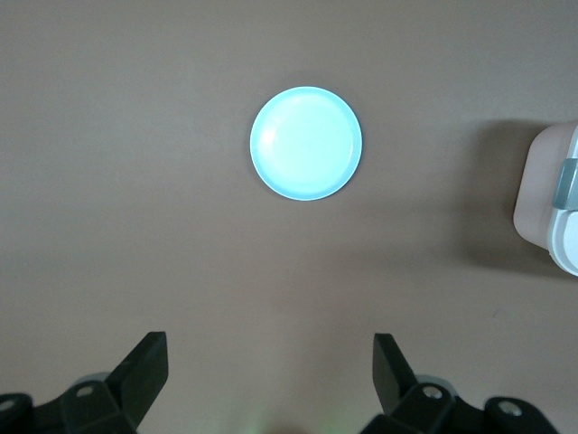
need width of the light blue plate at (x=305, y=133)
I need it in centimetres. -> 18.4 centimetres.
